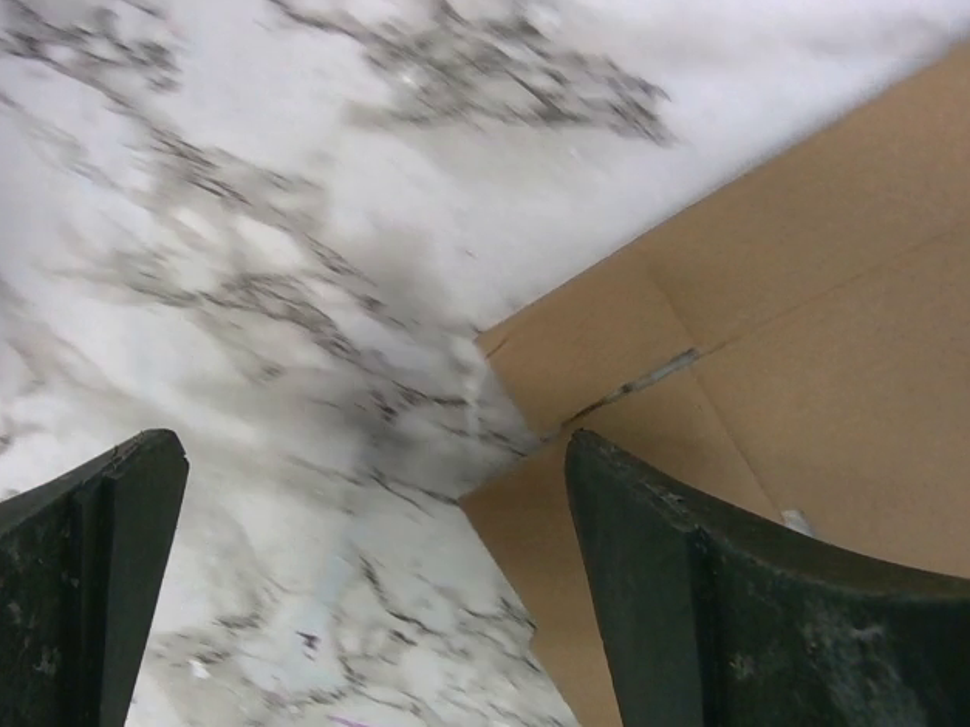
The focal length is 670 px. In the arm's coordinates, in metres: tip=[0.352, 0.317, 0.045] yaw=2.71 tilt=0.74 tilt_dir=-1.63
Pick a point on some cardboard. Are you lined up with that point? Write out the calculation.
Cardboard: at (840, 290)
Going straight down, the gripper lands at: (409, 412)
Gap right in the image ≈ 0.095 m
Gap up in the image ≈ 0.034 m
Image right, in the arm's axes = (cos(yaw), sin(yaw)) = (cos(2.71), sin(2.71)) = (-0.908, 0.418)
Image up, in the arm's axes = (-sin(yaw), cos(yaw)) = (-0.418, -0.908)
Move = gap right * image right + gap up * image up = 0.095 * (-0.908, 0.418) + 0.034 * (-0.418, -0.908) = (-0.100, 0.009) m
Goal = tip + move = (0.352, 0.317) + (-0.100, 0.009) = (0.252, 0.326) m
Distance to move = sqrt((-0.100)^2 + 0.009^2) = 0.100 m
Lined up (within 0.02 m)? 0.100 >= 0.02, so no
